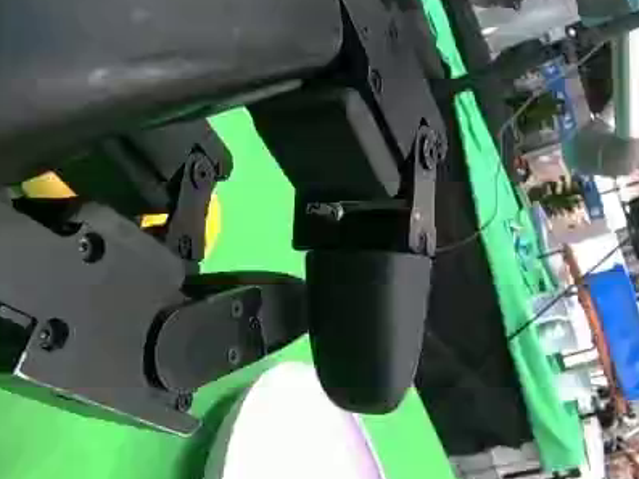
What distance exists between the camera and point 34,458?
0.207m

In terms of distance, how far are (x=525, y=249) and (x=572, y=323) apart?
0.193 m

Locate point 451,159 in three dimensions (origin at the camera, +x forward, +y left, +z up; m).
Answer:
(0.966, -0.203, 0.123)

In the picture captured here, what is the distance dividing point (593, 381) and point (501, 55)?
914mm

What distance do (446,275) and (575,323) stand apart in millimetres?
244

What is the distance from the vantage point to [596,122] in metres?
1.623

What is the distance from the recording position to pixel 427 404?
1088 mm

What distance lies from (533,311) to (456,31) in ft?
1.914

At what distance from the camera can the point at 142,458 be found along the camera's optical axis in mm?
252

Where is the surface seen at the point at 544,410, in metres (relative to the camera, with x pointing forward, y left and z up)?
(1.017, -0.368, -0.281)

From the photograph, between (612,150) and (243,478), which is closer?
(243,478)

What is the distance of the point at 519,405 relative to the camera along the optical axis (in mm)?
1039

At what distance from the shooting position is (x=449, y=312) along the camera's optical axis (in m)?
1.032

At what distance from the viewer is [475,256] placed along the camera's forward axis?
99.4 cm

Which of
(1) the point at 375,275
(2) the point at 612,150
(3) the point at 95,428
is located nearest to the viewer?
(1) the point at 375,275

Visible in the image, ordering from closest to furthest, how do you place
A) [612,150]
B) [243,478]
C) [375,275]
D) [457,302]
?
[375,275] < [243,478] < [457,302] < [612,150]

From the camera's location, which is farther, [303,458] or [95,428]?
[303,458]

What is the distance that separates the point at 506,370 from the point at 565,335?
0.393 feet

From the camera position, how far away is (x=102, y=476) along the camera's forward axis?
0.230 meters

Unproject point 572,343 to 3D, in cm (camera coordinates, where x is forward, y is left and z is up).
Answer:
(104.4, -42.5, -17.6)

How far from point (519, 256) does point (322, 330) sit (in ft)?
3.267

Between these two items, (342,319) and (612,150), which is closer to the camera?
(342,319)

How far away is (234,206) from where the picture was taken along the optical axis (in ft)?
1.311
